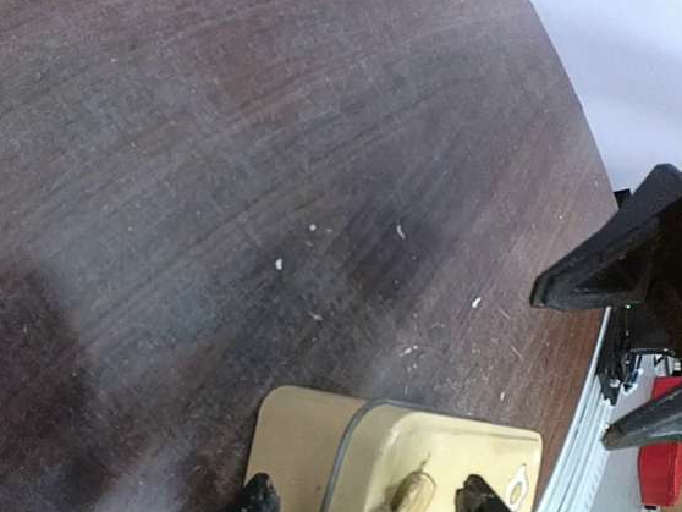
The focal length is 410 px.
Work out how far the surface at (499, 150) is from the camera's viewpoint.
0.265 meters
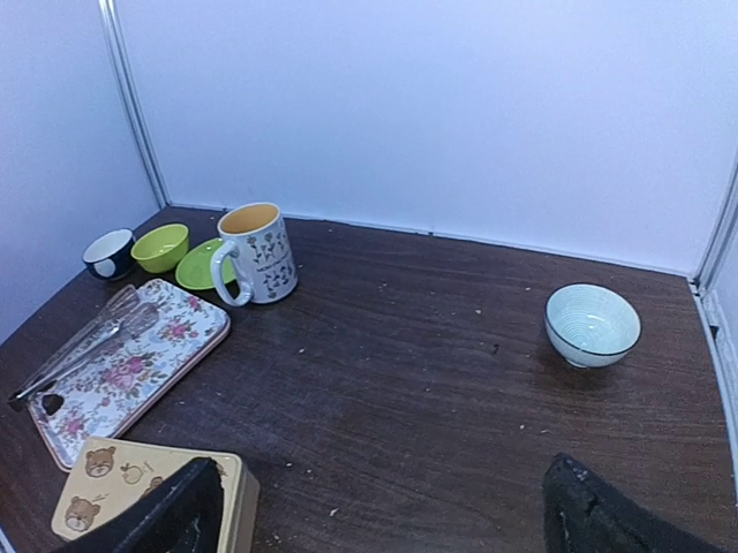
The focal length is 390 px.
Work out how far the surface at (150, 144) is from the camera's viewpoint.
0.832 meters
